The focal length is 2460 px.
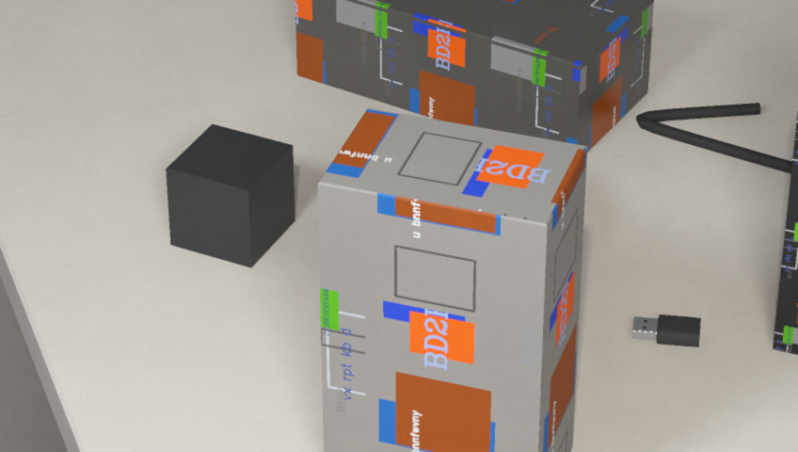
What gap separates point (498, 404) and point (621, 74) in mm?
353

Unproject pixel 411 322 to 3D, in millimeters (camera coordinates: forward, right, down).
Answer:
(1048, 5, 41)

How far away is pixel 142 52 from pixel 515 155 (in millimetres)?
456

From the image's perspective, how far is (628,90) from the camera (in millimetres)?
1376

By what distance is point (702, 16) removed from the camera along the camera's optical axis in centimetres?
147.8

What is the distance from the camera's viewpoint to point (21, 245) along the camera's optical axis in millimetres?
1279

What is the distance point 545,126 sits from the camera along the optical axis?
1.340 m

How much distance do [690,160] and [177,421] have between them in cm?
34.8

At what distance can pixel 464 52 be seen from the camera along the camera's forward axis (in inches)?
52.94

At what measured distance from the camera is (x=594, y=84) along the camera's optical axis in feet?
4.365

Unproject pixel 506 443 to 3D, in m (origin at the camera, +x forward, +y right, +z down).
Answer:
(1.067, 0.047, 0.095)

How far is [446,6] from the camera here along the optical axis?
1360 millimetres

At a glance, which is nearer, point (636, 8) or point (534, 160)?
point (534, 160)

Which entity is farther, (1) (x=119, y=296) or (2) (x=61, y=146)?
(2) (x=61, y=146)

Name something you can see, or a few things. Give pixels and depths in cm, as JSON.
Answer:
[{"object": "USB stick", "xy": [668, 330], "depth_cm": 120.3}, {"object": "box", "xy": [450, 288], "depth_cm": 103.1}]

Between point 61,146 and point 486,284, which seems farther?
point 61,146

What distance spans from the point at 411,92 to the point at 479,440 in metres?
0.352

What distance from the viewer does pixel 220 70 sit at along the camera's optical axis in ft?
4.680
